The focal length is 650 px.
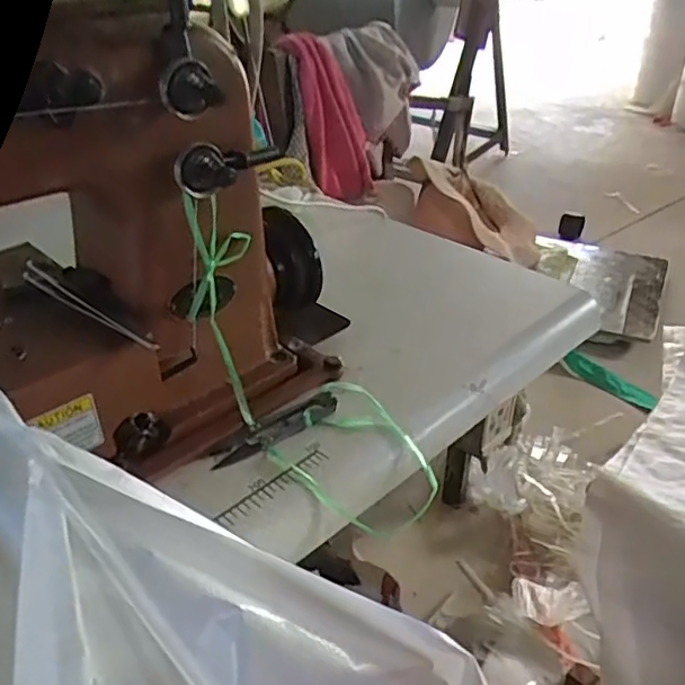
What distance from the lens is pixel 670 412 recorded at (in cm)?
82.4

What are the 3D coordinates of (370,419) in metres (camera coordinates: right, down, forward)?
(0.020, 0.057, 0.476)

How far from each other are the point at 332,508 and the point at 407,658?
10.0cm

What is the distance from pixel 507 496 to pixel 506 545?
0.097 m

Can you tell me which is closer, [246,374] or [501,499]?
[246,374]

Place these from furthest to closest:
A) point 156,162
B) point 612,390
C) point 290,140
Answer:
1. point 612,390
2. point 290,140
3. point 156,162

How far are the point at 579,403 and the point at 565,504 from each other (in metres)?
0.448

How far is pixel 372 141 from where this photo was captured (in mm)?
1320

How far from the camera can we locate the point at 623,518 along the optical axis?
26.96 inches

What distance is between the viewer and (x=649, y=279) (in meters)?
2.108

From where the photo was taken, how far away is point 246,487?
1.400 feet

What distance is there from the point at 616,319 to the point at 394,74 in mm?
1109

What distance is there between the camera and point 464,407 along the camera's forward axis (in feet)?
1.699

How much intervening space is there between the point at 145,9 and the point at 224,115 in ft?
0.267

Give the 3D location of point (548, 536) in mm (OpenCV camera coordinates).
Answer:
(387, 366, 1224)

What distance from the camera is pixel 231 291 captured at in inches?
18.58

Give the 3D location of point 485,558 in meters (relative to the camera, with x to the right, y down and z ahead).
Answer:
(0.280, 0.423, 1.274)

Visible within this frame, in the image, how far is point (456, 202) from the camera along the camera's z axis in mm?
1203

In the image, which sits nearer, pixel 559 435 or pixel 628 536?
pixel 628 536

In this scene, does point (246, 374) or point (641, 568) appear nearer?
point (246, 374)

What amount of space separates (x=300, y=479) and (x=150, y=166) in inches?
8.64

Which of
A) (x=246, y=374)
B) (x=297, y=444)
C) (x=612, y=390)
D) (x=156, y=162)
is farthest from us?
(x=612, y=390)

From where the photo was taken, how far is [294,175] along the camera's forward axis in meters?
0.924
